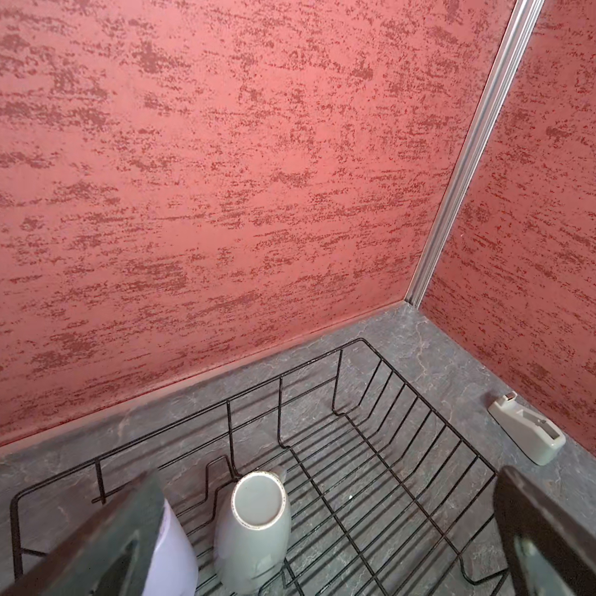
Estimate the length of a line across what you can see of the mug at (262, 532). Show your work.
Real size ~ 7.3 cm
Edge pixels: (215, 529), (289, 534)
Size in the image = sqrt((289 - 215)**2 + (534 - 529)**2) = 74 px
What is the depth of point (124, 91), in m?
0.325
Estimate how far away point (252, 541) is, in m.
0.306
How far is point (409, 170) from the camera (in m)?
0.660
